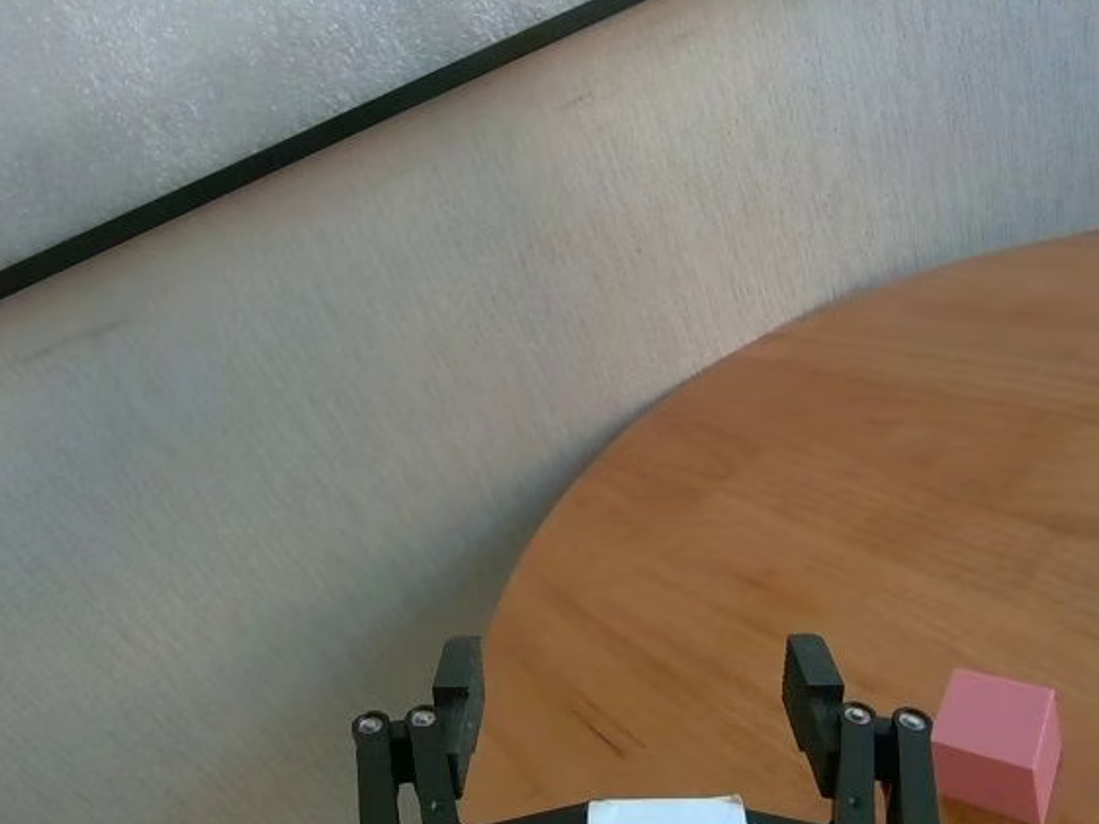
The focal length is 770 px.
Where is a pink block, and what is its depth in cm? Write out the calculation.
Pixel: (996, 744)
Endpoints: (982, 809), (1010, 679)
Size in the image = sqrt((1010 - 982)^2 + (809 - 679)^2) = 133 px
True size: about 4.3 cm
Distance from the camera = focal length * true size / size in the image = 770 * 4.3 / 133 = 24.9 cm
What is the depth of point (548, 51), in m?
0.449
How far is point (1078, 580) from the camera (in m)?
0.302
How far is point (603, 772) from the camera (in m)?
0.314
